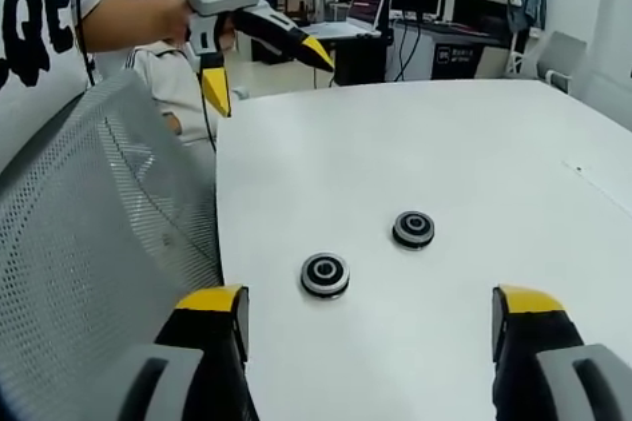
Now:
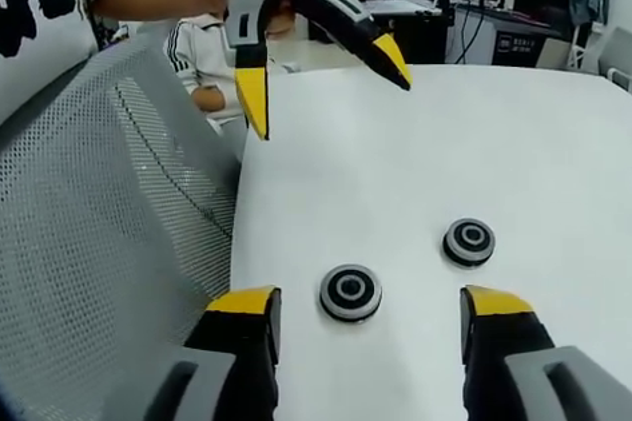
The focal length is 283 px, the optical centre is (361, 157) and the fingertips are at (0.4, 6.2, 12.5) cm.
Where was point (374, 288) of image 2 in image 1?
[343, 269]
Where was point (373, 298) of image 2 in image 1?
[343, 277]
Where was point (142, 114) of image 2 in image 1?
[131, 139]
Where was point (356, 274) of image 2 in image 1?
[328, 260]
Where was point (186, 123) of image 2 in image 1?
[165, 147]
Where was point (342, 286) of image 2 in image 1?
[318, 269]
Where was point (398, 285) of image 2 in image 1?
[361, 266]
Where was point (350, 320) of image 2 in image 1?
[326, 295]
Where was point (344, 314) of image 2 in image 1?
[321, 290]
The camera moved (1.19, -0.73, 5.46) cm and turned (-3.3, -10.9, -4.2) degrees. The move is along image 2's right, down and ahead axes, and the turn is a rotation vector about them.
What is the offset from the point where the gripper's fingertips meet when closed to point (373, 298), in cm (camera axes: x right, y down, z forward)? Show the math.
Same point in image 1: (343, 277)
Lens distortion: too large to triangulate
Estimated depth ≈ 17.0 cm
Right of the camera ≈ 0.8 cm
Down from the camera ≈ 9.3 cm
Offset = (right, down, depth) - fingertips = (0.8, 9.3, 17.0) - (0.4, 6.2, 12.5) = (0.4, 3.1, 4.5) cm
Would the fingertips close on that exact spot? no
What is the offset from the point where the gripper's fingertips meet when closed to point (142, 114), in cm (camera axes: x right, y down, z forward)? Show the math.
Same point in image 1: (131, 139)
Lens distortion: too large to triangulate
Estimated depth ≈ 18.8 cm
Right of the camera ≈ -18.8 cm
Down from the camera ≈ -3.7 cm
Offset = (right, down, depth) - fingertips = (-18.8, -3.7, 18.8) - (0.4, 6.2, 12.5) = (-19.2, -9.9, 6.3) cm
Would the fingertips close on that exact spot? no
